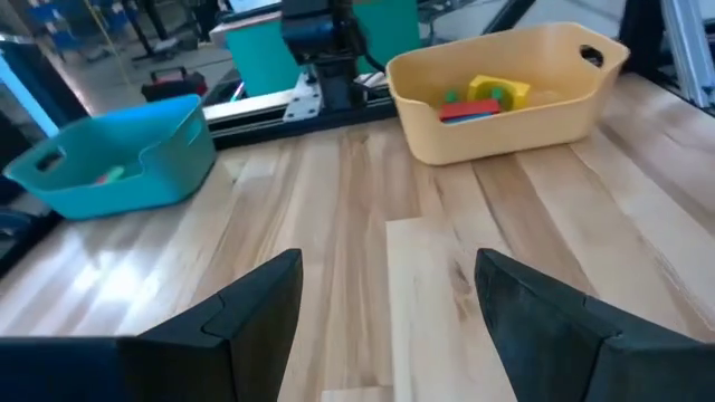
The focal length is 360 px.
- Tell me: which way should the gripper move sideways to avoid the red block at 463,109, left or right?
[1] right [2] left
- 2
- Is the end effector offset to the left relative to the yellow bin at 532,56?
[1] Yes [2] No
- 1
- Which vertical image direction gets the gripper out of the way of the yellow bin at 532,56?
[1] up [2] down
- 2
